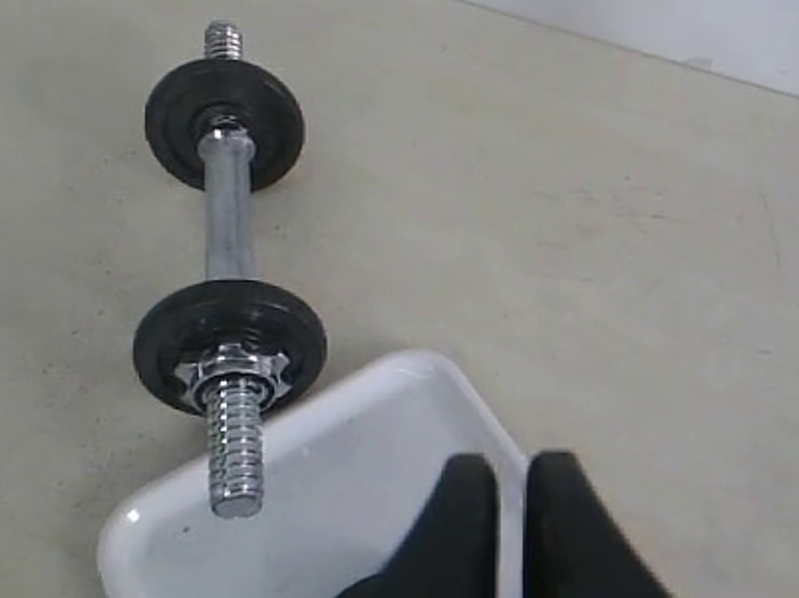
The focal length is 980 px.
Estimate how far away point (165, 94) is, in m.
0.569
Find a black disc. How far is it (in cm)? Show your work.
Location: (207, 90)
Endpoints: (145, 121), (302, 126)
Size in pixels = √((302 - 145)² + (126 - 121)²) = 157 px
Actual size ≈ 9.0 cm
Distance from the camera = focal length × actual size / size in pixels = 980 × 9.0 / 157 = 56.2 cm
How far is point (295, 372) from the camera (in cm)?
50.1
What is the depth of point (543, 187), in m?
0.626
